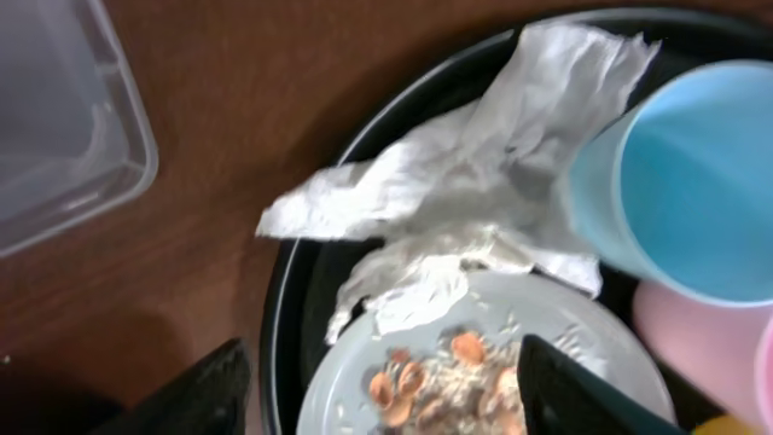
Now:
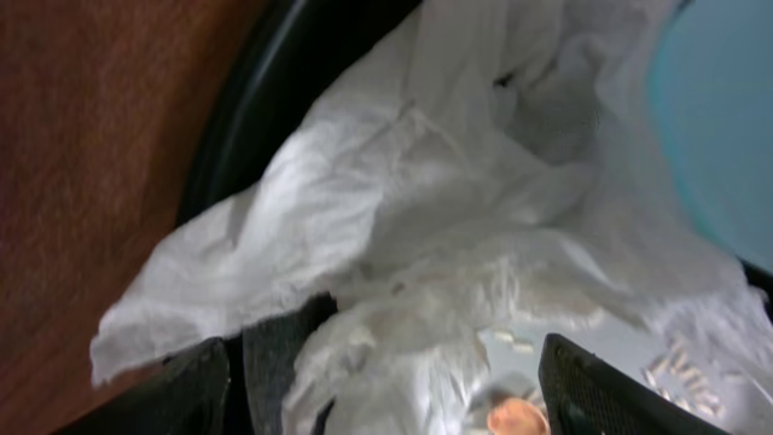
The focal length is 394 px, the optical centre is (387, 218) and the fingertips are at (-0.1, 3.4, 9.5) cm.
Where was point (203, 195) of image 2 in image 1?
[340, 156]
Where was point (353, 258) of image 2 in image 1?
[405, 217]
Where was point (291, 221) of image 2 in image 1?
[382, 185]
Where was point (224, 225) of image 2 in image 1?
[348, 174]
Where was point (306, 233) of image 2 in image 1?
[388, 194]
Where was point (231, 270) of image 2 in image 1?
[346, 199]
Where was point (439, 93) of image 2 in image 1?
[476, 145]
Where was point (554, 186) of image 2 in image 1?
[523, 210]
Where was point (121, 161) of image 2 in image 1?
[283, 131]
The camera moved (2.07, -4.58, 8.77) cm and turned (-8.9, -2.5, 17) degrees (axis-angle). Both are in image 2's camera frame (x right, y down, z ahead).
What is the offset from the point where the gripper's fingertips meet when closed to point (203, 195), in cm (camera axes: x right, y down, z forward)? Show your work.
Match in image 1: (340, 156)
Lens distortion: small
With the camera's turn undone = (340, 156) rotated by (8.9, 2.5, -17) degrees = (330, 107)
Parallax in x = 330 - 203 = 127 px
Pixels from centre = 330 - 387 = -57 px
Depth = (focal length × move right - pixels from centre × move ahead) / parallax = (394 × 2.07 - (-57) × 8.77) / 127 = (815.58 - (-499.89)) / 127 = 1315.47 / 127 = 10.4 cm
Right of the camera = (x - centre x) × depth / focal length = (203 - 387) × 10.4 / 394 = -4.9 cm
Down from the camera = (y - centre y) × depth / focal length = (195 - 218) × 10.4 / 394 = -0.6 cm
Offset = (right, down, depth) - fingertips = (-4.9, -0.6, 10.4) - (-0.1, 3.4, 9.5) = (-4.8, -4.0, 0.9) cm
Between the fingers? no
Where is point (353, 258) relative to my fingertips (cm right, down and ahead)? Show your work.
Match in image 1: (405, 217)
Lens distortion: small
With the camera's turn undone = (405, 217) rotated by (8.9, 2.5, -17) degrees = (412, 148)
Parallax in y = 148 - 258 = -110 px
Pixels from centre = 148 - 218 = -70 px
Depth = (focal length × move down - pixels from centre × move ahead) / parallax = (394 × (-4.58) - (-70) × 8.77) / (-110) = (-1804.52 - (-613.9)) / (-110) = -1190.62 / (-110) = 10.8 cm
Right of the camera = (x - centre x) × depth / focal length = (353 - 387) × 10.8 / 394 = -0.9 cm
Down from the camera = (y - centre y) × depth / focal length = (258 - 218) × 10.8 / 394 = 1.1 cm
Offset = (right, down, depth) - fingertips = (-0.9, 1.1, 10.8) - (-0.1, 3.4, 9.5) = (-0.8, -2.3, 1.3) cm
Between the fingers? no
